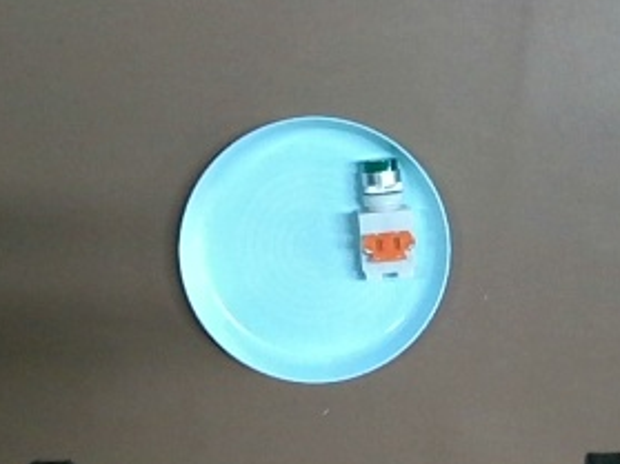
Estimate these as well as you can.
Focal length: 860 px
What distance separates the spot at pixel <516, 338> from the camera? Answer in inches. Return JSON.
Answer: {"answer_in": 24}
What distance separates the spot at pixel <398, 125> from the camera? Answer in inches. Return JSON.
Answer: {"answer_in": 23}
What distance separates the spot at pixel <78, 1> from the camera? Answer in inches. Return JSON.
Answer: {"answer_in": 23}
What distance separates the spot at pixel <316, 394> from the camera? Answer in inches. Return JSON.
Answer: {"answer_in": 25}
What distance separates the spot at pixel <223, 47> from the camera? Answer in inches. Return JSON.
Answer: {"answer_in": 23}
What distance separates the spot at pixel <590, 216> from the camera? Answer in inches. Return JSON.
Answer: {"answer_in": 23}
